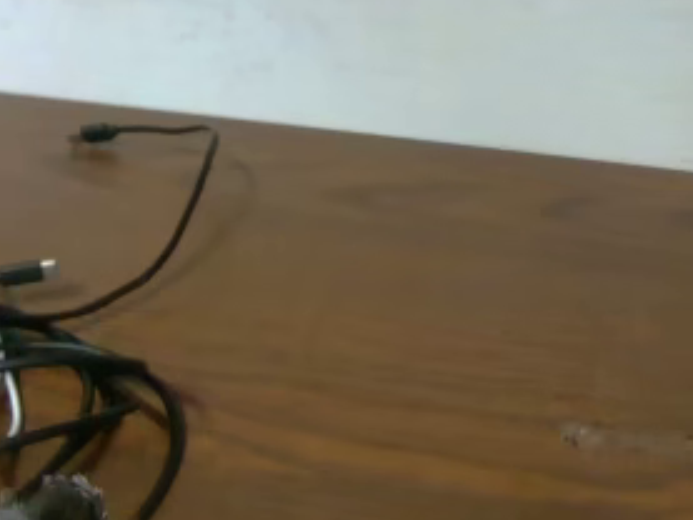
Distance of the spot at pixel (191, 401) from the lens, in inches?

14.6 in

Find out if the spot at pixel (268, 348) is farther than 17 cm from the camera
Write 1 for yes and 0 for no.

1

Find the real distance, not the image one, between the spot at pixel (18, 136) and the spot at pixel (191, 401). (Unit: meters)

0.332 m

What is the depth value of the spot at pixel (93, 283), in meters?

0.455 m

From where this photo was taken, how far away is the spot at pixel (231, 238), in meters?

0.492 m

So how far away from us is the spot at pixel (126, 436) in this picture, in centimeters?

35.3 cm

